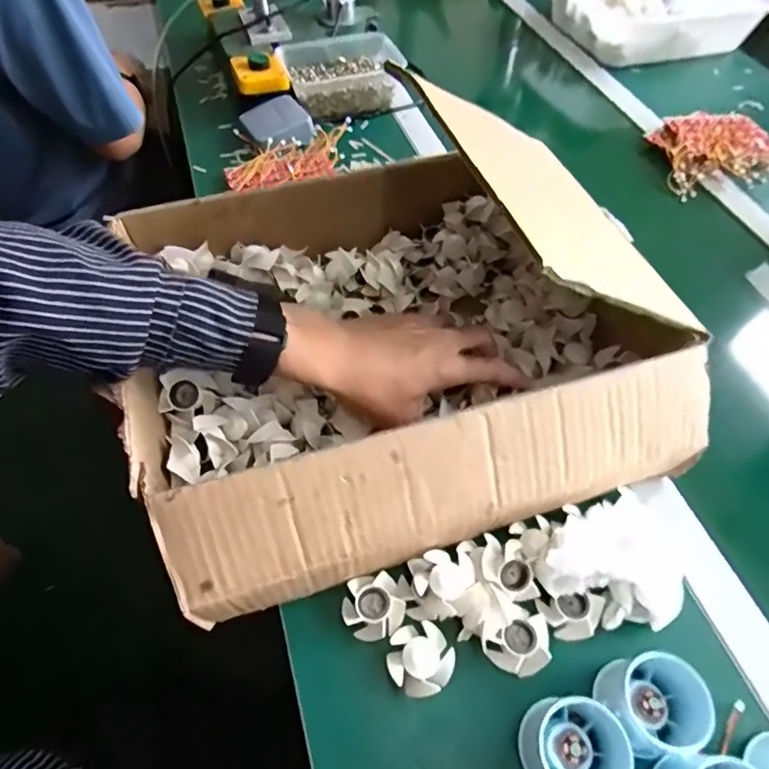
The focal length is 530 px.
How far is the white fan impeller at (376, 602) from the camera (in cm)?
37.9
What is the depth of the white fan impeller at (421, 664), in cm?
36.2
